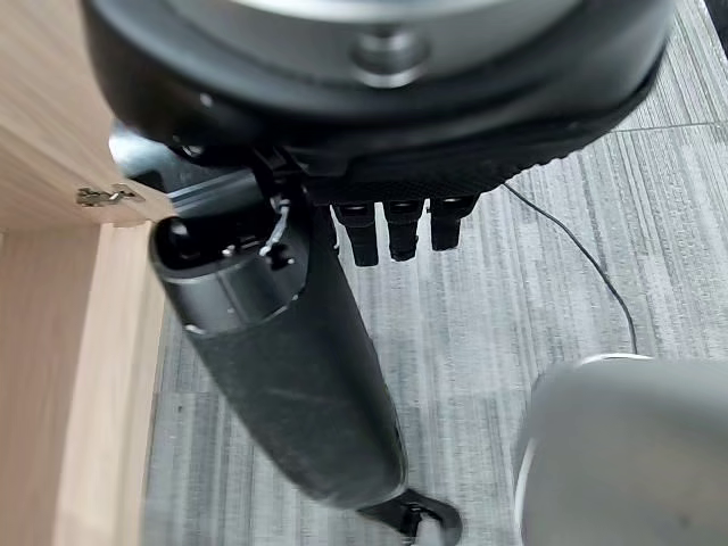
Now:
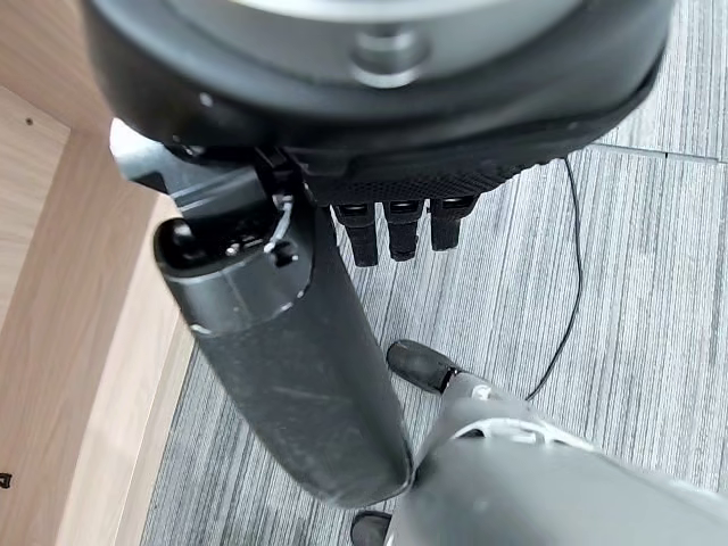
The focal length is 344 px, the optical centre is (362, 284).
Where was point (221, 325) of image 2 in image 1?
on the gripper
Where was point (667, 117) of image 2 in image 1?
hidden
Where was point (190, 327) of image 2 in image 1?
on the gripper
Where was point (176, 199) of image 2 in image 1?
on the gripper
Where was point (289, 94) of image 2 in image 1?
on the gripper
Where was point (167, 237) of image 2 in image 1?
on the gripper
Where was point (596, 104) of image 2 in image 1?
on the gripper
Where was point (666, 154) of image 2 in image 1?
hidden
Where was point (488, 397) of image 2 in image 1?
hidden
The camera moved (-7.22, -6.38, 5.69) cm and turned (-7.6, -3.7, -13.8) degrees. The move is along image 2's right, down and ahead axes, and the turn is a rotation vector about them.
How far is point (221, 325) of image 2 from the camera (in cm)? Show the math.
Match in image 1: it moves with the camera, so can't triangulate
Depth by eye ≈ 6.2 cm
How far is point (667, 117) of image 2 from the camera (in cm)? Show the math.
Match in image 1: hidden, so can't triangulate
Depth by eye ≈ 59.6 cm
